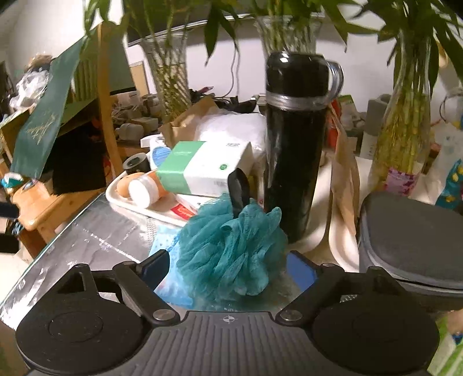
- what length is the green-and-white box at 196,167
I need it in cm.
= 14
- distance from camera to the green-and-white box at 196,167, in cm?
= 30
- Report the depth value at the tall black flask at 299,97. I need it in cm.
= 16
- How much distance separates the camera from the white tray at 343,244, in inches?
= 10
